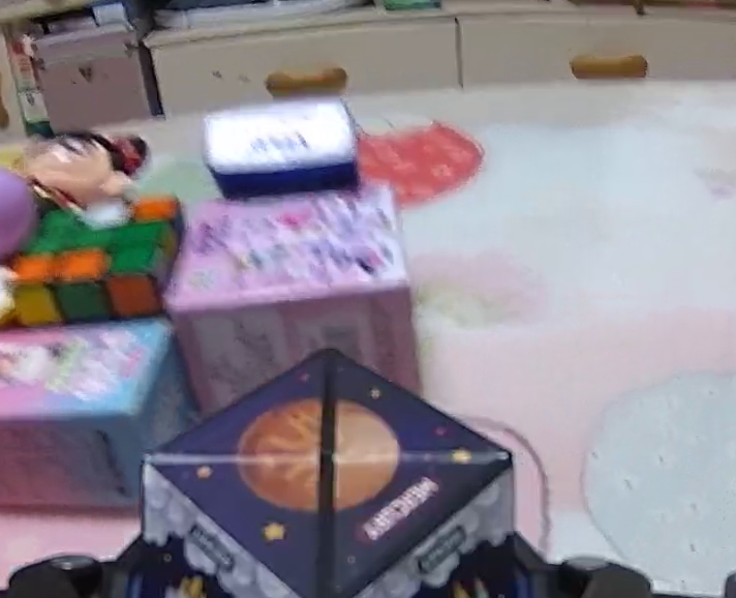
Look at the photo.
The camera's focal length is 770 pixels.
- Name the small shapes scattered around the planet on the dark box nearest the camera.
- Yellow stars
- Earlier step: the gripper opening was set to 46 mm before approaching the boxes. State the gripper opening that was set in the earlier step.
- 46 mm
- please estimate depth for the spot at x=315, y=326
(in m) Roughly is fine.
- 0.20 m
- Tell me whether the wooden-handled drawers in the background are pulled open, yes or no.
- No
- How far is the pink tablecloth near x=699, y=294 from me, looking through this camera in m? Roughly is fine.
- 0.25 m
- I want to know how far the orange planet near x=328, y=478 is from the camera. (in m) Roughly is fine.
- 0.10 m
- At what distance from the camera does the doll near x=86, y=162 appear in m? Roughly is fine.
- 0.31 m
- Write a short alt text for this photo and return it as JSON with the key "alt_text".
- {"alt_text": "Colorful small boxes, a puzzle cube and a toy figure on a pastel patterned surface, seen from a gripper camera"}
